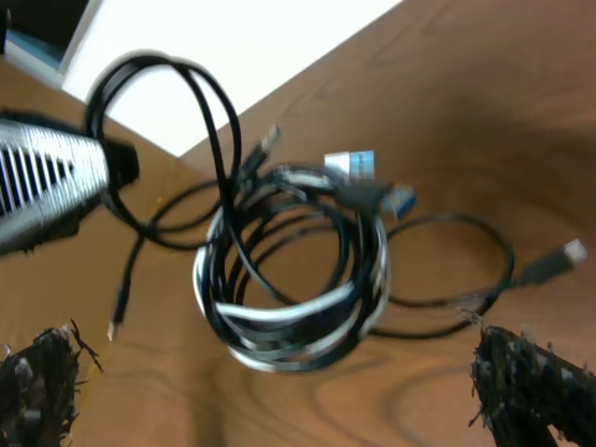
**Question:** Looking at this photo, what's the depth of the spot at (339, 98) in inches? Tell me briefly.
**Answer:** I'd say 24 inches.

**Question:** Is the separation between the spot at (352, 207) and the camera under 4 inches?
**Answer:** No

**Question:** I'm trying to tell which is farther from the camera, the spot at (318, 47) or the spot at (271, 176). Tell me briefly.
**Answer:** the spot at (318, 47)

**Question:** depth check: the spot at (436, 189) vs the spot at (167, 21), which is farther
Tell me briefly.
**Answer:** The spot at (167, 21).

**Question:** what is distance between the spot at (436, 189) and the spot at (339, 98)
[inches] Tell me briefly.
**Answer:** approx 11 inches

